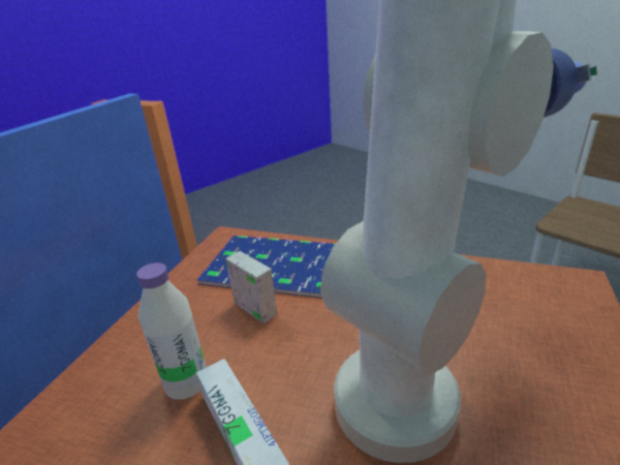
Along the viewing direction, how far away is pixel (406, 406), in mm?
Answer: The camera is 419 mm from pixel (406, 406).
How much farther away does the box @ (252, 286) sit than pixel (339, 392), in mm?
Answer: Approximately 137 mm.
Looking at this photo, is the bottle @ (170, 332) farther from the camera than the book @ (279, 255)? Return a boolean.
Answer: false
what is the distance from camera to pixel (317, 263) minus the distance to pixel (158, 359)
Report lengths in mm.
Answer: It's 255 mm farther away.
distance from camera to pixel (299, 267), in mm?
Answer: The camera is 730 mm from pixel (299, 267).
